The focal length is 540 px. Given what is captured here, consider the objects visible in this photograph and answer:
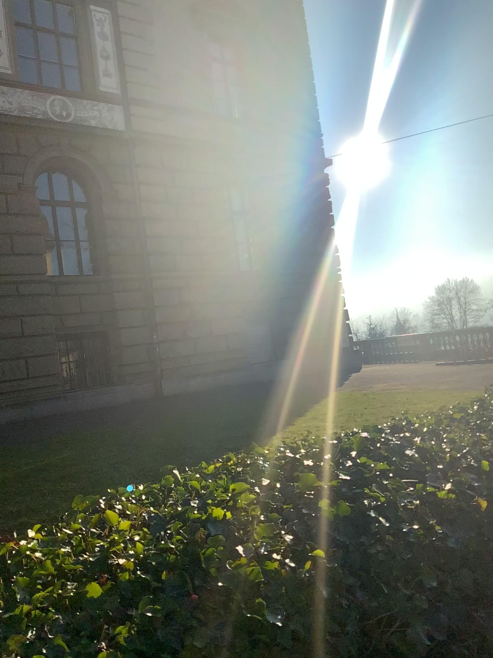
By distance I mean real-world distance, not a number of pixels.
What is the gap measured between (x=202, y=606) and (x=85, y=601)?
225mm

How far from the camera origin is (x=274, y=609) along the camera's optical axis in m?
1.10

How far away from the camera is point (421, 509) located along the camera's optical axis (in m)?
1.48

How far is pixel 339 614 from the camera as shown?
1170 millimetres

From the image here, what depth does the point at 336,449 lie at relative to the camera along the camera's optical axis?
1.94 metres

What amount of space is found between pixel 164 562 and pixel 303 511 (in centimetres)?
45

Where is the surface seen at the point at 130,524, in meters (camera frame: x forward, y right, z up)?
(1.39, -0.29, -0.52)

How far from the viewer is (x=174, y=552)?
1.21m

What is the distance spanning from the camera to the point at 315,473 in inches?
67.0

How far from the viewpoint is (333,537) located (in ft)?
4.47

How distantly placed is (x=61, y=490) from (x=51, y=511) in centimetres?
49

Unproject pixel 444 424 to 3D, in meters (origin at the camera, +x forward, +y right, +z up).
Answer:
(2.14, 0.78, -0.40)

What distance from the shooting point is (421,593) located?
122 centimetres

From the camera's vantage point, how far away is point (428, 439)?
1997 millimetres

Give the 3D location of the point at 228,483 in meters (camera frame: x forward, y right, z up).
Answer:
(1.68, -0.05, -0.50)
